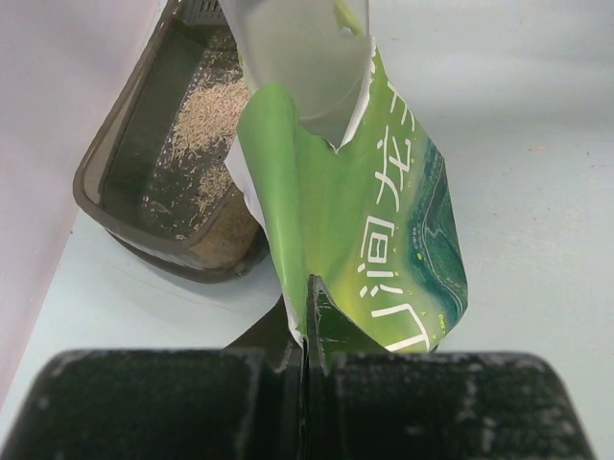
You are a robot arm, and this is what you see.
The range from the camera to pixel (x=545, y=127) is 0.354 m.
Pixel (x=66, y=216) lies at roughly 0.578 m from the camera.
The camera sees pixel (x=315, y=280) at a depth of 0.139 m.
